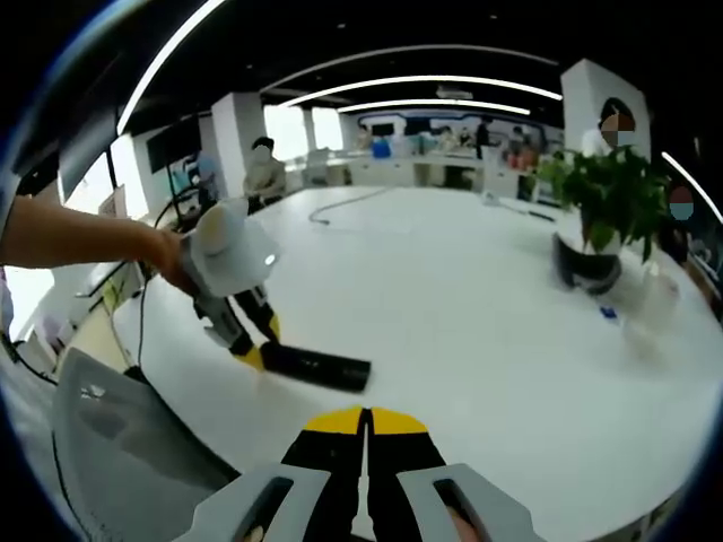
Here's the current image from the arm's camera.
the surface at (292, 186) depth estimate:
261cm
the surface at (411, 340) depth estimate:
30cm
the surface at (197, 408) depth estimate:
22cm
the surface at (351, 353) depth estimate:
29cm
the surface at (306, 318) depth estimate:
35cm
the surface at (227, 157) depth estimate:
283cm
